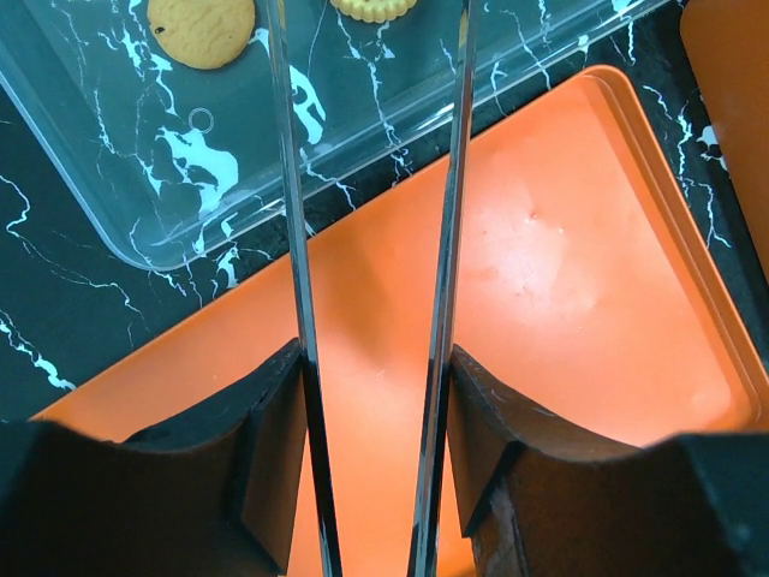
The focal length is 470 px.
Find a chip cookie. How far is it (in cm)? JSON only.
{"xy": [204, 35], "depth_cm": 18.9}
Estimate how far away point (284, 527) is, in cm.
11.1
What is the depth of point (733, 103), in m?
0.189
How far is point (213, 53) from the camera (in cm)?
19.1
